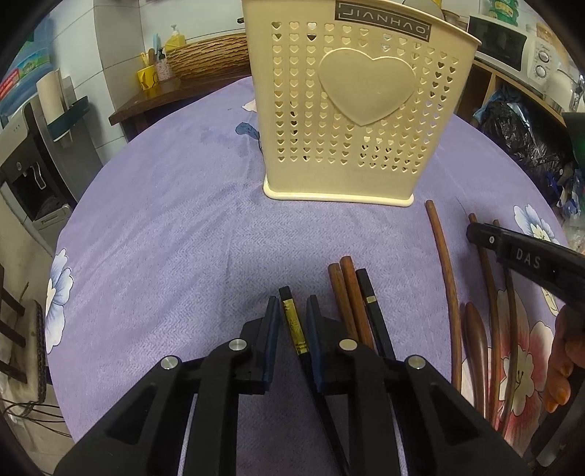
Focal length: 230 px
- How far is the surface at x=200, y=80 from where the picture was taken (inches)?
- 20.4 in
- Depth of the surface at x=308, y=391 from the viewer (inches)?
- 4.0 in
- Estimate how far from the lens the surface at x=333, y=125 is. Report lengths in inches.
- 4.9 in
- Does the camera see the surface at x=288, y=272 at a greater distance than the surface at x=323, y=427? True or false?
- true
